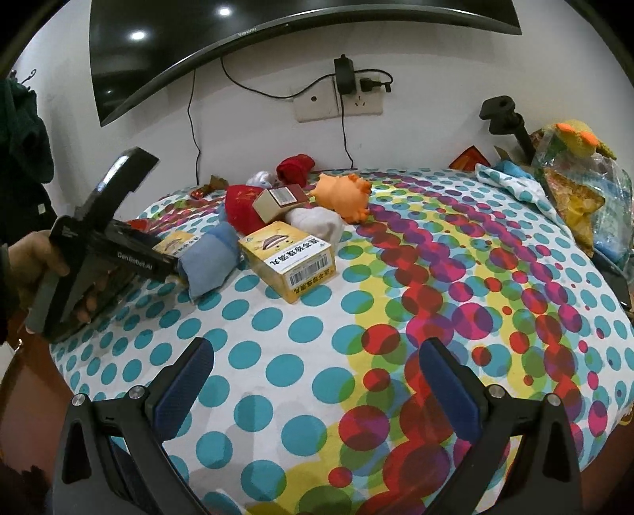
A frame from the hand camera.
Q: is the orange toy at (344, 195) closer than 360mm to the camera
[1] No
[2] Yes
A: [2] Yes
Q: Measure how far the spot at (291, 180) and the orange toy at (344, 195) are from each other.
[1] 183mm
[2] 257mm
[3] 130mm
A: [1] 183mm
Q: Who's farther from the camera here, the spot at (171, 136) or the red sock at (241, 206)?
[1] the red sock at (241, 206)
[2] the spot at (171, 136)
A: [2] the spot at (171, 136)
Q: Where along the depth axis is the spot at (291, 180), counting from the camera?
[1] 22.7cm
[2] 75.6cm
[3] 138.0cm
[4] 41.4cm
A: [4] 41.4cm
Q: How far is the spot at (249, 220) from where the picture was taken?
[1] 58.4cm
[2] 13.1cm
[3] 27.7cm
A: [3] 27.7cm
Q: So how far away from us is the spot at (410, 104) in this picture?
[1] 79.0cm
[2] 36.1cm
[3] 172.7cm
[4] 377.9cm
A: [2] 36.1cm
